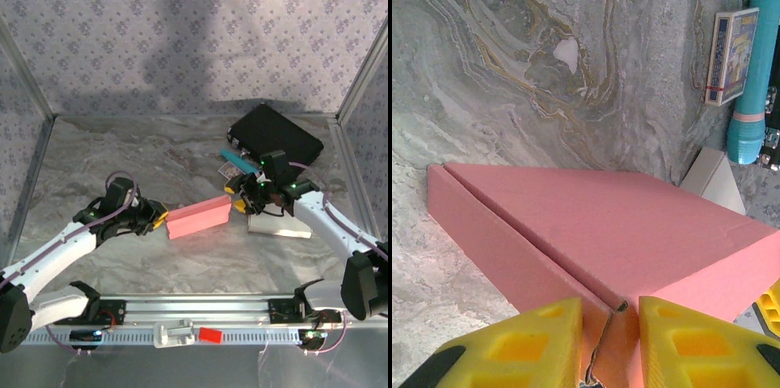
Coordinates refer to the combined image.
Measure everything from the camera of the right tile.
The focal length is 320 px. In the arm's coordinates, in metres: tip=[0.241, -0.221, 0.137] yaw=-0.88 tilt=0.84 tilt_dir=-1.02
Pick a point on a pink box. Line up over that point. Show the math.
Pink box: pixel (608, 219)
Going straight down, the gripper lands at: (575, 288)
Offset right in the image: about 0.050 m
Offset up in the image: about -0.014 m (measured parallel to the ground, though from here the point appears above the landing spot)
Image right, in the arm's axes = (cos(yaw), sin(yaw)) = (cos(-0.88), sin(-0.88)) = (0.637, -0.771)
Image up, in the arm's axes = (-sin(yaw), cos(yaw)) = (0.771, 0.637)
Move = offset right * image right + offset up * image up = 0.050 * (0.637, -0.771) + (-0.014) * (0.771, 0.637) = (0.021, -0.047) m
New position = tip + move = (0.241, -0.221) + (0.021, -0.047) = (0.262, -0.268) m
Distance to move = sqrt(0.021^2 + (-0.047)^2) = 0.051 m
Lined up before moving (within 0.02 m)? 0.051 >= 0.02, so no
